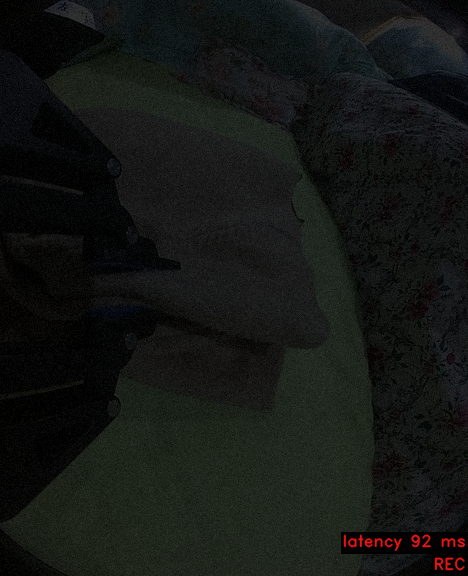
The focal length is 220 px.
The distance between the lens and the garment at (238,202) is 17.2 cm.
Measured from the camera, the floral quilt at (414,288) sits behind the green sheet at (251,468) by 7.2 cm.
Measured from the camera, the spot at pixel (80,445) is 4.6 cm away.
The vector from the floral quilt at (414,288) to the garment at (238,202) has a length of 21.5 cm.
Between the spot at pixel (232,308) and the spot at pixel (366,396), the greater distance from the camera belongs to the spot at pixel (366,396).
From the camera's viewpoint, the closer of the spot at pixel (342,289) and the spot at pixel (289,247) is the spot at pixel (289,247).
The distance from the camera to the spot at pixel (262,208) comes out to 18.9 cm.
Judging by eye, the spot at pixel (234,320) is 10.9 cm from the camera.
